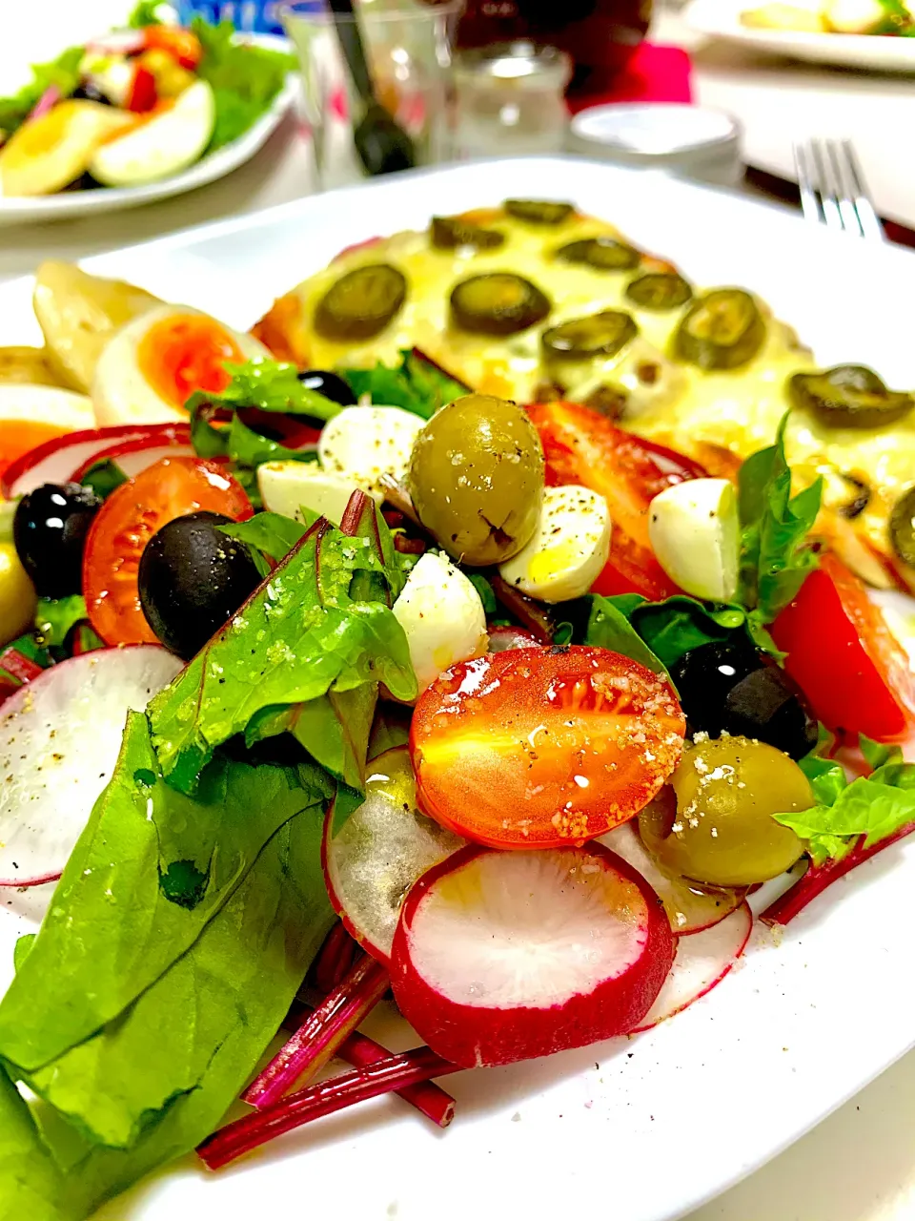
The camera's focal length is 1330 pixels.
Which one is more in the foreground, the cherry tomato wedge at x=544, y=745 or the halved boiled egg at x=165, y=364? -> Of the cherry tomato wedge at x=544, y=745 and the halved boiled egg at x=165, y=364, nearest the camera position is the cherry tomato wedge.
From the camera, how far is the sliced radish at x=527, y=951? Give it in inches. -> From the lens, the sliced radish at x=527, y=951 is about 6.5 inches away.
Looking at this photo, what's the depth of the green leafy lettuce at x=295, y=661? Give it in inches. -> The picture puts the green leafy lettuce at x=295, y=661 at a depth of 6.5 inches.
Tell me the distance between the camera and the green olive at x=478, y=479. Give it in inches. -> The picture puts the green olive at x=478, y=479 at a depth of 7.6 inches.
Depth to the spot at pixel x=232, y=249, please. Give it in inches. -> The picture puts the spot at pixel x=232, y=249 at a depth of 12.2 inches.
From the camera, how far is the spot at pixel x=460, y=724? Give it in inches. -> From where the picture was taken, the spot at pixel x=460, y=724 is about 6.8 inches away.
